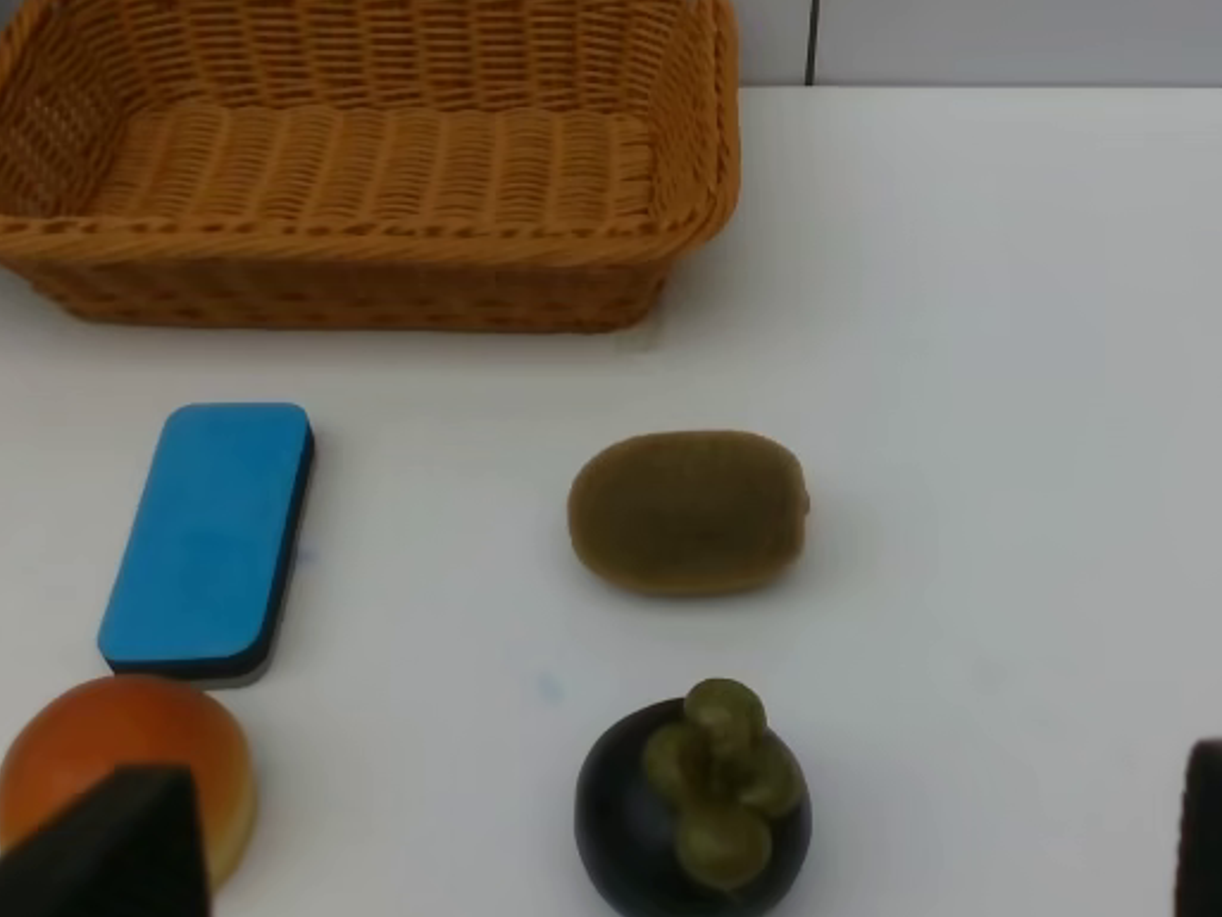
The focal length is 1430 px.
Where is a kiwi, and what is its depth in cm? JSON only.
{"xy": [687, 510], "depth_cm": 45.3}
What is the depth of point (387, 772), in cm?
43.4
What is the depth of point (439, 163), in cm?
63.2
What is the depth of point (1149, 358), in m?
0.549
